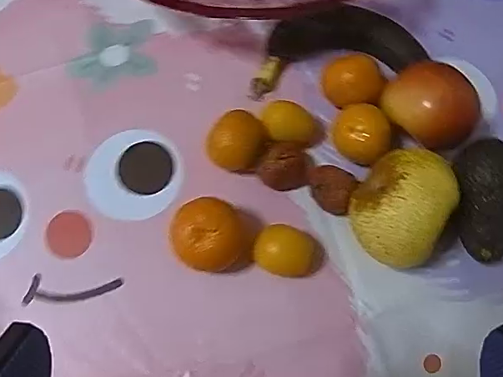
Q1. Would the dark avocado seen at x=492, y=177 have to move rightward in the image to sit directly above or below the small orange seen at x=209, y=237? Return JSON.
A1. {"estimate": "no"}

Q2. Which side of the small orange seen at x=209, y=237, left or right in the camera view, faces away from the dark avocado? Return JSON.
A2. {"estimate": "left"}

